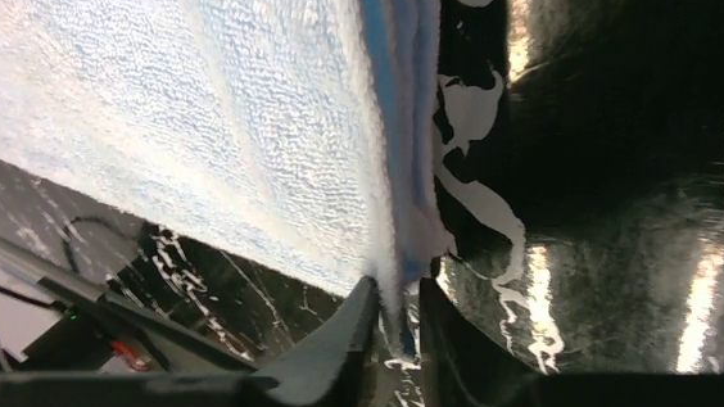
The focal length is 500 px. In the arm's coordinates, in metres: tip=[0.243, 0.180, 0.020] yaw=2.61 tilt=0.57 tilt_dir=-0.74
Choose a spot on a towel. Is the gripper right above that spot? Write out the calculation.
Towel: at (215, 71)
Where the gripper would land: (398, 289)
Error right in the picture ≈ -0.056 m
Error up in the picture ≈ 0.055 m
Picture right, in the arm's axes = (cos(yaw), sin(yaw)) = (cos(2.61), sin(2.61)) = (-0.862, 0.507)
Picture up, in the arm's axes = (-sin(yaw), cos(yaw)) = (-0.507, -0.862)
Move = error right × picture right + error up × picture up = -0.056 × (-0.862, 0.507) + 0.055 × (-0.507, -0.862) = (0.020, -0.076) m
New position = tip + move = (0.243, 0.180) + (0.020, -0.076) = (0.263, 0.104) m
Distance to move = √(0.020² + (-0.076)²) = 0.079 m
Lined up (within 0.02 m)? 0.079 ≥ 0.02, so no
